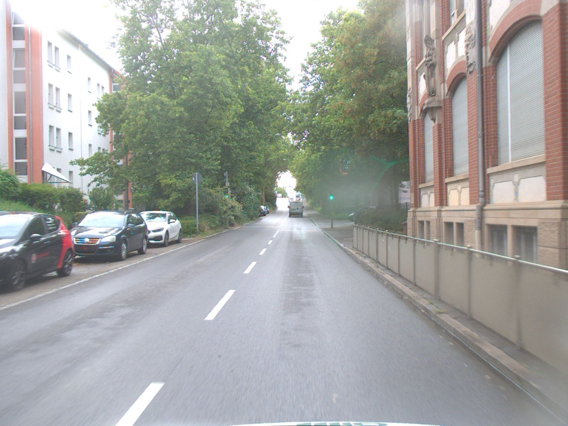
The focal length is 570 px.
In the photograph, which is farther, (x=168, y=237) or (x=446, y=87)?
(x=168, y=237)

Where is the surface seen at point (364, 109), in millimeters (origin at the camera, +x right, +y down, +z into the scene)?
(4046, -4962, 28528)

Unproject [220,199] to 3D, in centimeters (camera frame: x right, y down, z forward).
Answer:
(-433, -90, 3928)

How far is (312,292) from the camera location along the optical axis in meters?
10.8

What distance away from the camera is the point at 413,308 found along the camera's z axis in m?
8.95

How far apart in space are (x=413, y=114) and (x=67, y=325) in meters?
16.5

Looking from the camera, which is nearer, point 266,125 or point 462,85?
point 462,85

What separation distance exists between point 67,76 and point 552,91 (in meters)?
38.7

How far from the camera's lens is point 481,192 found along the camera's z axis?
45.1 feet

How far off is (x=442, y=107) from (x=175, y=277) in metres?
9.78

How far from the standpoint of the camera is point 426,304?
8918 millimetres

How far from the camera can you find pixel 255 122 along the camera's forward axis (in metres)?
57.6

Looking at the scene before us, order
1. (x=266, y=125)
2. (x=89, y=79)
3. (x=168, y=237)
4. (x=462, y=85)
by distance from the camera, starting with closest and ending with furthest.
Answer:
(x=462, y=85), (x=168, y=237), (x=89, y=79), (x=266, y=125)

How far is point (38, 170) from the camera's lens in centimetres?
3544

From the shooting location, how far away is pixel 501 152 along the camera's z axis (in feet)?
43.9

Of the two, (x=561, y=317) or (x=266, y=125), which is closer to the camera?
(x=561, y=317)

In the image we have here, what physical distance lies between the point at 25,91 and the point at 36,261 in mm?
27249

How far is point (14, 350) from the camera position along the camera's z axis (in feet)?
21.4

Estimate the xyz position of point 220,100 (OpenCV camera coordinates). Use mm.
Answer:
(-3604, -6144, 33107)

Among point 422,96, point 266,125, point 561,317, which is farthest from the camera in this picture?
point 266,125

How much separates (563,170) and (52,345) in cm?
817

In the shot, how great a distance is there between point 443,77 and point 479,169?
4748 mm

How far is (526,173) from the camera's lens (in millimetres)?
11511
